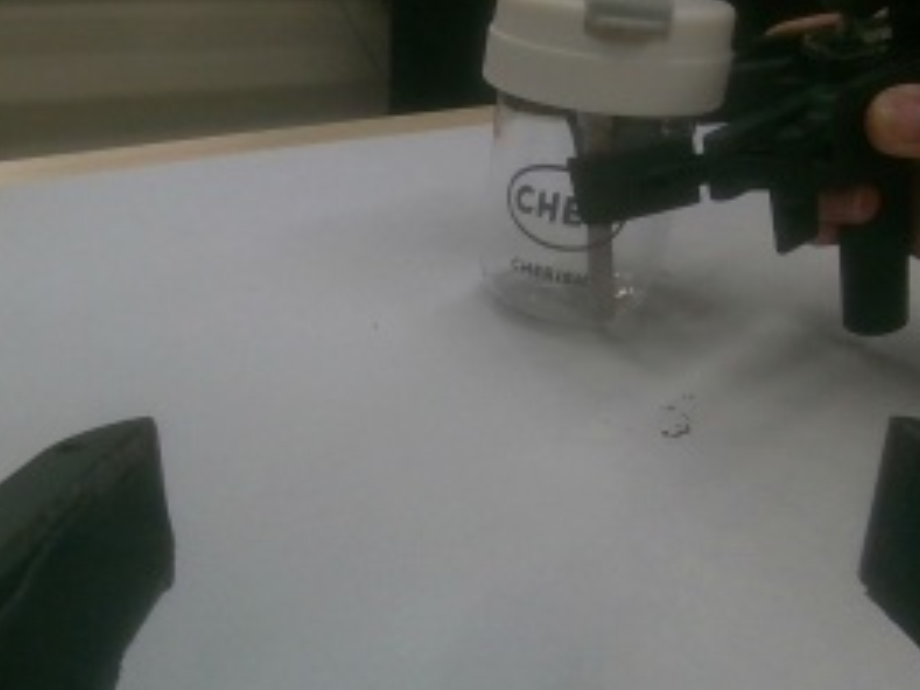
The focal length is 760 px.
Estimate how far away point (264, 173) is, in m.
0.412
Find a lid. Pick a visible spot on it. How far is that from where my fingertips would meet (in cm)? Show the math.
Where the fingertips would meet: at (506, 443), depth ≈ 11.2 cm
Lid: at (603, 47), depth ≈ 22.8 cm
Ahead = object depth - fingertip depth = 22.8 - 11.2 = 11.6 cm
Right of the fingertips ≈ 4.0 cm
Down from the fingertips ≈ -11.2 cm
Distance = sqrt(ahead^2 + right^2 + down^2) = sqrt(11.6^2 + 4.0^2 + (-11.2)^2) = 16.6 cm
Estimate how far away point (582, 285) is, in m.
0.279
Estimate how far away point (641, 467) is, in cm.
23.0
